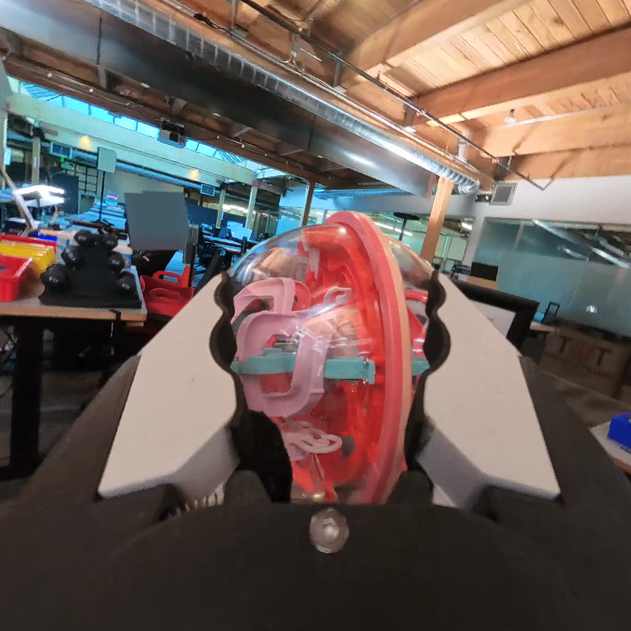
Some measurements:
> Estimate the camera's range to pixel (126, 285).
I'd say 144 cm.
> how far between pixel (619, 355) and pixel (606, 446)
Approximately 405 cm.
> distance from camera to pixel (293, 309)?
About 15 cm from the camera.
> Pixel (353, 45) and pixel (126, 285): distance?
The distance is about 378 cm.
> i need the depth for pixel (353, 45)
Close to 350 cm.
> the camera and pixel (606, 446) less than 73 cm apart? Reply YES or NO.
NO.
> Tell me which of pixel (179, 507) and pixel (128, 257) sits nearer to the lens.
Pixel (179, 507) is the nearer one.
